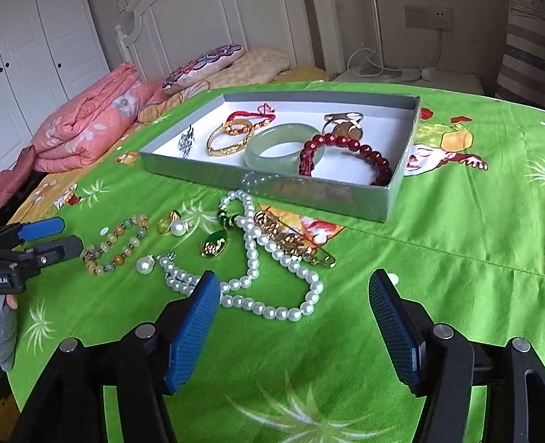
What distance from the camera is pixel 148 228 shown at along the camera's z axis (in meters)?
0.251

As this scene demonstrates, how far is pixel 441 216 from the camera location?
17.4 centimetres

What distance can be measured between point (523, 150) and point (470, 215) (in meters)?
0.137

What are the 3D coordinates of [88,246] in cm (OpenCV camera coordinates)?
(-20.2, 2.9, 26.0)

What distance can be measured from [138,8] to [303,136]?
173.5 centimetres

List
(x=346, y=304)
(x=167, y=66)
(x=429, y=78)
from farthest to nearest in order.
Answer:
(x=167, y=66)
(x=429, y=78)
(x=346, y=304)

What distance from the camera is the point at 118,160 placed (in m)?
0.399

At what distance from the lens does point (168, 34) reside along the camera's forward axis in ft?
4.173

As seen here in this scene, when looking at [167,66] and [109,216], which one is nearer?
[109,216]

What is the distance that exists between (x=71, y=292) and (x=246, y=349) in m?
0.191

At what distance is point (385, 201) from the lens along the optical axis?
0.563 feet

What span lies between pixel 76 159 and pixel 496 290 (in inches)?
51.13

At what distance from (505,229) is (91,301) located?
1.085 ft

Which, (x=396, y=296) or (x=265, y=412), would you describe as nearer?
(x=396, y=296)

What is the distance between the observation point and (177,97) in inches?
38.57

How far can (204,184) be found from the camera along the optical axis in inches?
10.82

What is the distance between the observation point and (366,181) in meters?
0.221

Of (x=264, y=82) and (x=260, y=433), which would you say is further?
(x=264, y=82)

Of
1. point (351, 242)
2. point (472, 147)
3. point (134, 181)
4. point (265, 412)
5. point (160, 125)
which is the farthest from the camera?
point (160, 125)

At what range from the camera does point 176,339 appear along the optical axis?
7.8 centimetres

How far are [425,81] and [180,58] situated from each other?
1296 mm

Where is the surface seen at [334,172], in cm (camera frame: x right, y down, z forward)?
(5.4, -4.3, 24.0)

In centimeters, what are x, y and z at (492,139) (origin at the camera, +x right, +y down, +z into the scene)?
(23.1, -8.5, 22.1)
